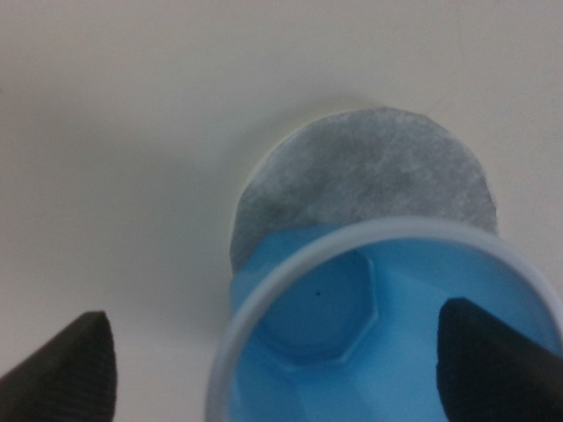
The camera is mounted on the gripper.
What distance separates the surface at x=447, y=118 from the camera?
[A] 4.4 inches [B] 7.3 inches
[B] 7.3 inches
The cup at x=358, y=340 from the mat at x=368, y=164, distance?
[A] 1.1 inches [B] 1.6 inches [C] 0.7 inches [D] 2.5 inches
[D] 2.5 inches
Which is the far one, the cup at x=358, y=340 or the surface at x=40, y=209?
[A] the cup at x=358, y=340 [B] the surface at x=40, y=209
[A] the cup at x=358, y=340
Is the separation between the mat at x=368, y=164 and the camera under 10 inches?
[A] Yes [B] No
[A] Yes
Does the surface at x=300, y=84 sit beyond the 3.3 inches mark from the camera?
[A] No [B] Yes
[B] Yes
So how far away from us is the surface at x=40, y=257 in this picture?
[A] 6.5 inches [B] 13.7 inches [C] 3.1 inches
[A] 6.5 inches
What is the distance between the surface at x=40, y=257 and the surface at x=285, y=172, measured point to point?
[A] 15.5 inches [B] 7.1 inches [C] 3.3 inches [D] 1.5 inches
[C] 3.3 inches
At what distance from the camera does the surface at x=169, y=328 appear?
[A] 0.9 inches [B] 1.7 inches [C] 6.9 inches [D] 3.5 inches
[C] 6.9 inches
